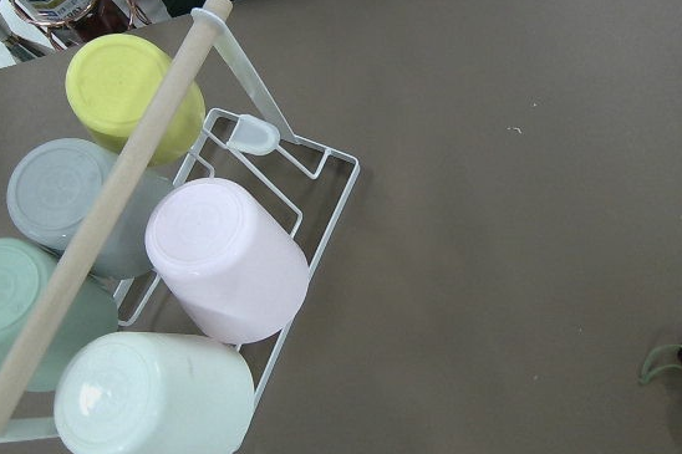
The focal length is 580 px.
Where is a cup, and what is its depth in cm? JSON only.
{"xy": [234, 269], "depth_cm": 28.0}
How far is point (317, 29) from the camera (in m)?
0.50
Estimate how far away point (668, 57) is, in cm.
46.7
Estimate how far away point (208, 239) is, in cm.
27.8
